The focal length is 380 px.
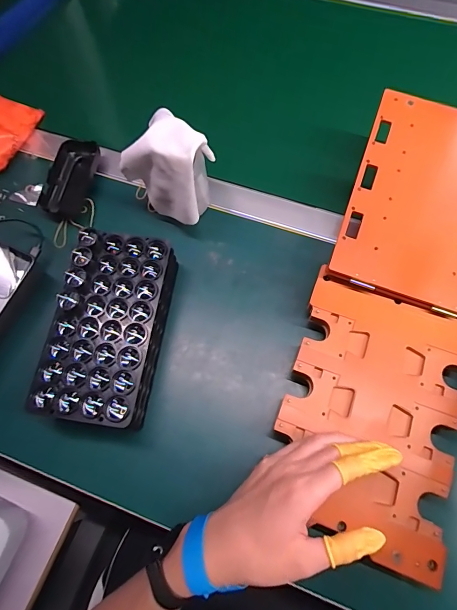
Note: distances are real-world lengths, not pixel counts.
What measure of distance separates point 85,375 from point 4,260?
0.16 m

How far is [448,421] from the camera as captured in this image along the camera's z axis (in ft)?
1.15

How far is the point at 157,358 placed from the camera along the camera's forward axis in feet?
1.36

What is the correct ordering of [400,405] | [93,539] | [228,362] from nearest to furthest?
[400,405], [228,362], [93,539]

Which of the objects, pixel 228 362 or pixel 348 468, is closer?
pixel 348 468

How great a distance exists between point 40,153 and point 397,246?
49.3cm

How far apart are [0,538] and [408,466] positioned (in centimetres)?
48.4

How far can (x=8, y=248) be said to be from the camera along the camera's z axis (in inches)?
15.84

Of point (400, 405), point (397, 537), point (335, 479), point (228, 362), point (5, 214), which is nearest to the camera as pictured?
point (335, 479)

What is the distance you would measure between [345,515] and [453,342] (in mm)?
196

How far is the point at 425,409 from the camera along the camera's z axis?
355 mm

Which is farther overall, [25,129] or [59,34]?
[59,34]

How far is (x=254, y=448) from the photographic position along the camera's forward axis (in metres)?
0.39

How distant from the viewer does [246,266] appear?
450 mm

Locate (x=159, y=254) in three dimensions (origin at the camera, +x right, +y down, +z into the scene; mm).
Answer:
(-73, -54, 402)

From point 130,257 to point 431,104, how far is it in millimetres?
377

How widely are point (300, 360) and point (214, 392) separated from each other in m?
0.10

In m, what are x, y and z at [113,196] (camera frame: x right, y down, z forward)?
(-0.148, -0.140, 0.484)

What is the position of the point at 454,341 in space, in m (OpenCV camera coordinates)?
(0.226, 0.036, 0.377)

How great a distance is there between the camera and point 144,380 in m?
0.36

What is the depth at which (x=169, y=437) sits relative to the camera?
15.38 inches

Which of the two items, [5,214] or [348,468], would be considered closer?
[348,468]

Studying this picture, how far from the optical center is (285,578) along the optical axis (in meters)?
0.27
